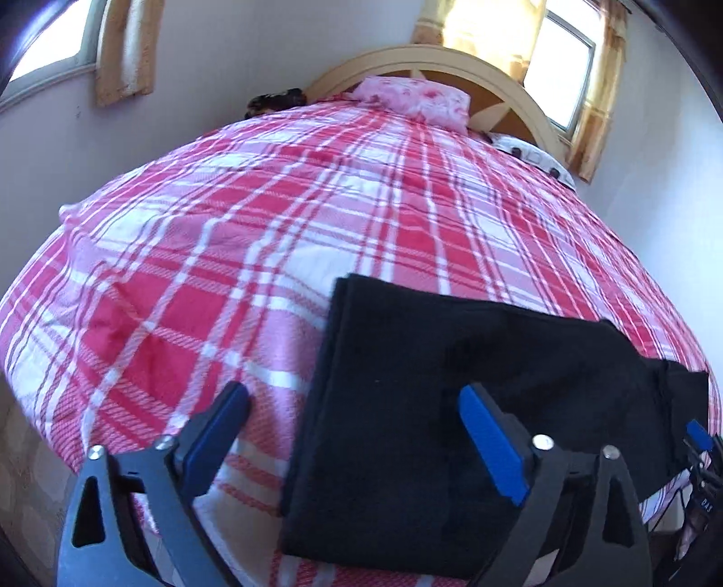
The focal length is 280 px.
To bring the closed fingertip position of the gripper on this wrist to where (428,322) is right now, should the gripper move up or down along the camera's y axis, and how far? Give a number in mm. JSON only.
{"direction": "up", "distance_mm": 28}

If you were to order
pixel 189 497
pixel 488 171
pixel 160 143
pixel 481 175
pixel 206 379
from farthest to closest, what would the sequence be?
pixel 160 143 → pixel 488 171 → pixel 481 175 → pixel 206 379 → pixel 189 497

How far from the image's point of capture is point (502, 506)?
0.081m

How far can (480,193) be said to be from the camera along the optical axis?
373mm

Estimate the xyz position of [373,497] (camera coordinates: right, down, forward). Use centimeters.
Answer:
(0.7, 6.6, 8.0)

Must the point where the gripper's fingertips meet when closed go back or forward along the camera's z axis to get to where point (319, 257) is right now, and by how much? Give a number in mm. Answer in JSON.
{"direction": "forward", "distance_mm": 49}

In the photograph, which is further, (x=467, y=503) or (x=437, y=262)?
(x=437, y=262)

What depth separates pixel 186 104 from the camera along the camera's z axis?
948mm

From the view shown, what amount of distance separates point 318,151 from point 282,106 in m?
1.289

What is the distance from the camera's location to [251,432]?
0.100 metres

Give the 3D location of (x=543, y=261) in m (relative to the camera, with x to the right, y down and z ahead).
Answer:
(0.229, -0.057, 0.274)

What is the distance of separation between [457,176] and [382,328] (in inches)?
15.57

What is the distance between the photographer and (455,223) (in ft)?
0.892

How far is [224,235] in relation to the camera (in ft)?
0.564

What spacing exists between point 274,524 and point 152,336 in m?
0.106

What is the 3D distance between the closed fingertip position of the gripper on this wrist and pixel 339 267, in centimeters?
7.7

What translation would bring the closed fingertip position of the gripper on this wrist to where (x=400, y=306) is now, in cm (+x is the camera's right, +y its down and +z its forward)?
(2.3, -3.6, 0.1)

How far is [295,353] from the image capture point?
0.129 m

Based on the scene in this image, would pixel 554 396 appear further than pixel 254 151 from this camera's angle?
No

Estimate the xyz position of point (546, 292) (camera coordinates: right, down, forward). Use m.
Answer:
(0.189, -0.015, 0.222)

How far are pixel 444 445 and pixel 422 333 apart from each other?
0.052 metres

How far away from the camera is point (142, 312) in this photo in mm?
121

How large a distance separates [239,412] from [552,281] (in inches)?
12.04

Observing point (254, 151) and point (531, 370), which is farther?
point (254, 151)

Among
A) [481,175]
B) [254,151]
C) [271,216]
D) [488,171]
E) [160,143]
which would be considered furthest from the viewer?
[160,143]

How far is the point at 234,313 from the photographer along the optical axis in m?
0.137

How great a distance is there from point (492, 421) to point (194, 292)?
0.157 m
